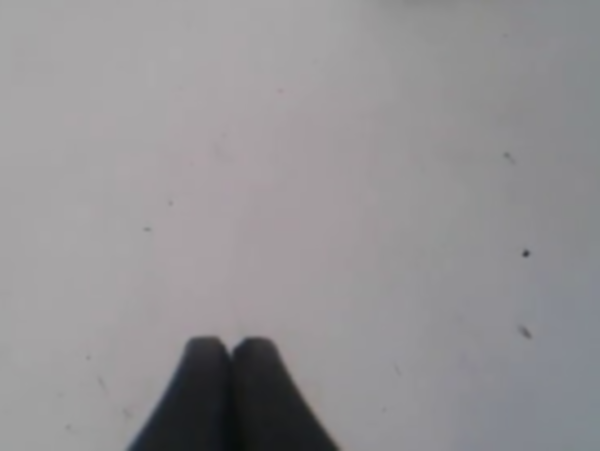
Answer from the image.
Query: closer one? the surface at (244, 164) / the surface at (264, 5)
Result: The surface at (244, 164)
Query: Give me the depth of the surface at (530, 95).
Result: 0.363 m
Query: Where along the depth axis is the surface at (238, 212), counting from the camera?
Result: 0.347 m
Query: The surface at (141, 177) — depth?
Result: 0.372 m
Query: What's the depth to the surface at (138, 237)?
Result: 0.346 m
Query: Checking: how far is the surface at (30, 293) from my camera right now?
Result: 0.333 m
